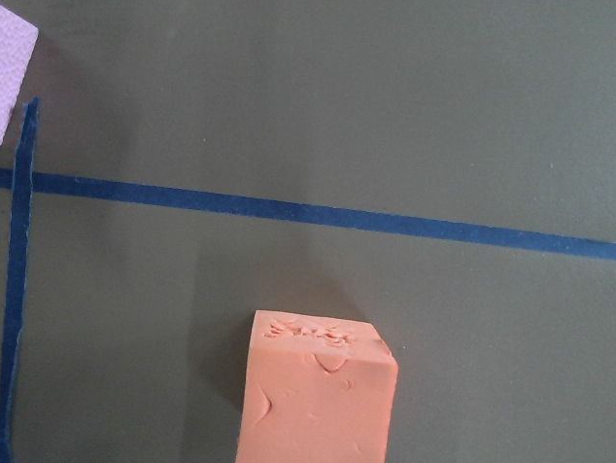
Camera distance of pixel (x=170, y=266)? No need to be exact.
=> 23 cm
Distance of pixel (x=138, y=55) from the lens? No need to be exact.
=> 22 cm
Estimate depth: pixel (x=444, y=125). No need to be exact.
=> 24 cm
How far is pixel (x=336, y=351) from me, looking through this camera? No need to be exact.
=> 19 cm
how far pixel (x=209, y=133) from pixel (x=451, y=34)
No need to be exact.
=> 13 cm
